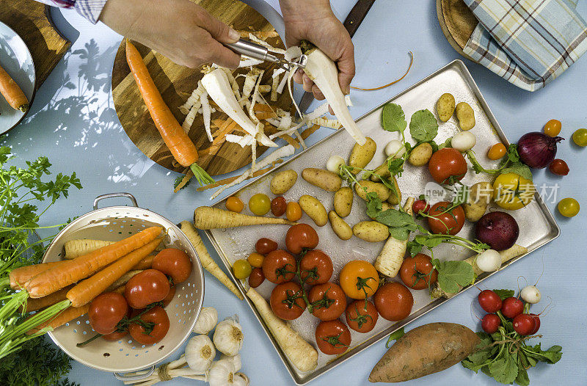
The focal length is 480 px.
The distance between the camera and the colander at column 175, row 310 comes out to 70 centimetres.
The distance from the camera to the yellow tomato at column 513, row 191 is 75 centimetres.
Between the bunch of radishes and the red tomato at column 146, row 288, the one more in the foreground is the red tomato.
